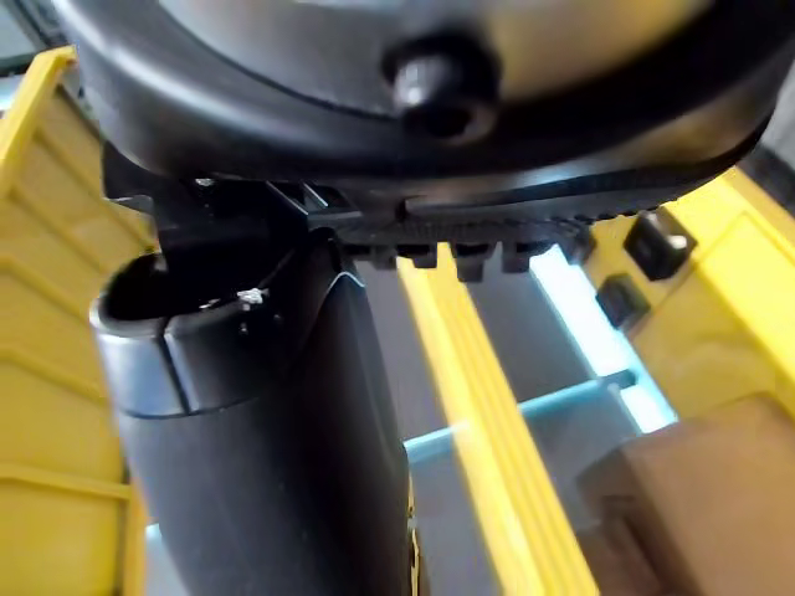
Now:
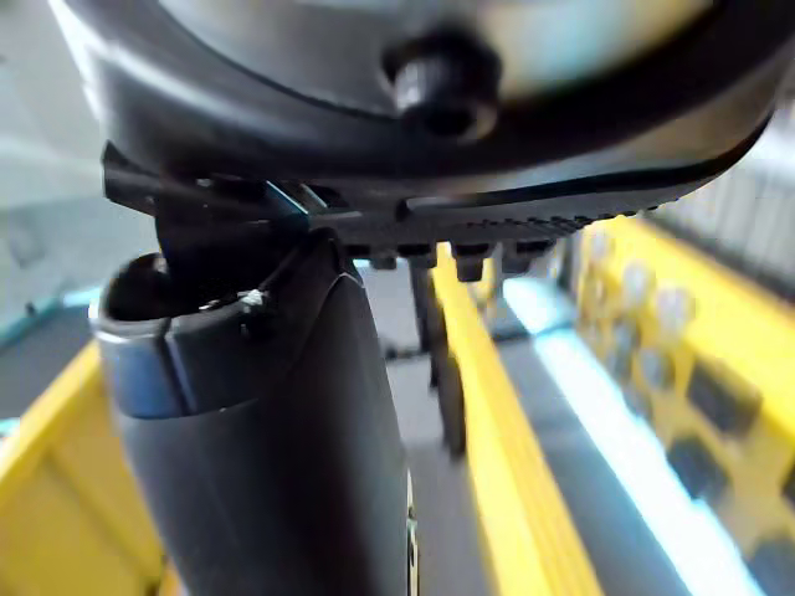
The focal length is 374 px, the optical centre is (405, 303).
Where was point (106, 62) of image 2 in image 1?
on the gripper
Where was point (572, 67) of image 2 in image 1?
moved
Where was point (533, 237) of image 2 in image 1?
on the gripper
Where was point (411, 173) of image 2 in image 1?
on the gripper
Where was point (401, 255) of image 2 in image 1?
on the gripper
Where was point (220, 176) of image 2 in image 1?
on the gripper
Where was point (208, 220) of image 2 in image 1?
on the gripper
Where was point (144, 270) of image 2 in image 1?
on the gripper
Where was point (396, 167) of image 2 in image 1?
on the gripper
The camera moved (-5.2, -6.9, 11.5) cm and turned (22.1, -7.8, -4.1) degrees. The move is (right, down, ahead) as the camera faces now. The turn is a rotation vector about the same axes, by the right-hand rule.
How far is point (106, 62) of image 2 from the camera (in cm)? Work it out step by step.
Match in image 1: it moves with the camera, so can't triangulate
Estimated depth ≈ 4.8 cm
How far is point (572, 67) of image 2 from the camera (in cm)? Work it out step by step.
Match in image 1: it moved, so can't triangulate
Estimated depth ≈ 4.8 cm
